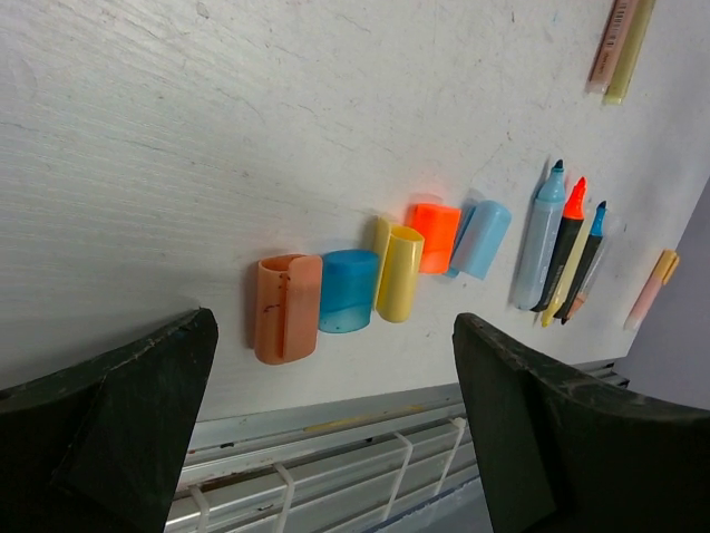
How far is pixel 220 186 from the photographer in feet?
0.452

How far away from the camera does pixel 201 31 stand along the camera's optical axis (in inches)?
4.68

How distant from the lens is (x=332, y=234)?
0.177 m

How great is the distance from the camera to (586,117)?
29.3 centimetres

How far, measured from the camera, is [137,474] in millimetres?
97

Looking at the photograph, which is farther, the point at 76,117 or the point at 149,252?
the point at 149,252

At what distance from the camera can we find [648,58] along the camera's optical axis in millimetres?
328

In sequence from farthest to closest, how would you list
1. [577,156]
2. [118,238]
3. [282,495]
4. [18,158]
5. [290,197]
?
[577,156]
[282,495]
[290,197]
[118,238]
[18,158]

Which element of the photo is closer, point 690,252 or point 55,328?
point 55,328

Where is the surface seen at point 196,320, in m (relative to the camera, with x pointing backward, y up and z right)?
(-0.135, -0.017, -0.049)

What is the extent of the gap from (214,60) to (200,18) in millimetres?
11

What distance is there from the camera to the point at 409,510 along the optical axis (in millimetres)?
325

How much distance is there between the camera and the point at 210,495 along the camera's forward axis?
19.4 centimetres

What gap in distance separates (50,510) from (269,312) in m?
0.087

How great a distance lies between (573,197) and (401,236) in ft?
0.572

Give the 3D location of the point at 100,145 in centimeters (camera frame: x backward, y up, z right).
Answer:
(-11.2, 3.1, -6.6)

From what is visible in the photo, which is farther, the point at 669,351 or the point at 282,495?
the point at 669,351

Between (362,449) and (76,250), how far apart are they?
0.684ft

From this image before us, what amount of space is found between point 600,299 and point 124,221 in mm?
471

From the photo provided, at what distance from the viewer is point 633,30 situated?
0.927 feet

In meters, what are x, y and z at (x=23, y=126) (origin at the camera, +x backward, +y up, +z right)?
(-0.100, 0.033, -0.077)

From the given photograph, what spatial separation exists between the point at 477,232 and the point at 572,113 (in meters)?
0.120

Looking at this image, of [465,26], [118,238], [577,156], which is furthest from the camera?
[577,156]
